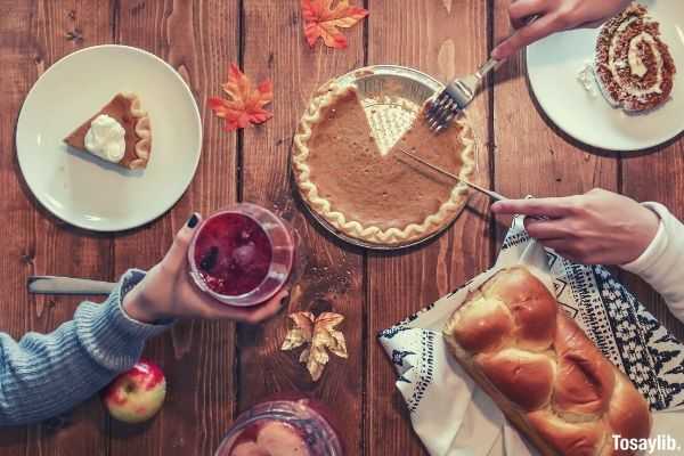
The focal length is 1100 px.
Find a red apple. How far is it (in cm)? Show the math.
Location: (136, 393)
Edge pixels: (111, 414), (161, 371)
Apparent size = sqrt((161 - 111)^2 + (414 - 371)^2) = 66 px
Actual size: about 8.4 cm
Distance from the camera = focal length * actual size / apparent size = 1100 * 8.4 / 66 = 140.0 cm
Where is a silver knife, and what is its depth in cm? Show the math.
Location: (455, 177)
Edge pixels: (397, 148), (507, 198)
Apparent size = sqrt((507 - 397)^2 + (198 - 148)^2) = 121 px
Actual size: about 15.5 cm
Distance from the camera = focal length * actual size / apparent size = 1100 * 15.5 / 121 = 140.9 cm
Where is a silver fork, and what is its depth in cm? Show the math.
Location: (458, 94)
Edge pixels: (428, 123), (538, 16)
Apparent size = sqrt((538 - 428)^2 + (123 - 16)^2) = 153 px
Actual size: about 19.9 cm
Distance from the camera = focal length * actual size / apparent size = 1100 * 19.9 / 153 = 143.1 cm
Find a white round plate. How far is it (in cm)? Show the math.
Location: (91, 174)
Edge pixels: (57, 216), (157, 58)
Apparent size = sqrt((157 - 57)^2 + (216 - 58)^2) = 187 px
Actual size: about 24.3 cm
Distance from the camera = focal length * actual size / apparent size = 1100 * 24.3 / 187 = 142.9 cm
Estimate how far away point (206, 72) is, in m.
1.455
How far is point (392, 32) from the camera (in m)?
1.453
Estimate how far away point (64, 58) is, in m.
1.413
